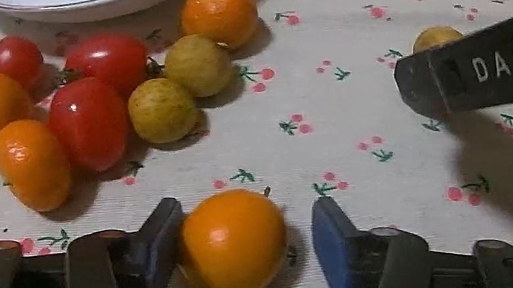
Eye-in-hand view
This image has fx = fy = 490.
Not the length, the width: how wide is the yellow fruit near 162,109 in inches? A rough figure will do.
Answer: 1in
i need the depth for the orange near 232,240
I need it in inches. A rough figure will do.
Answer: 5in
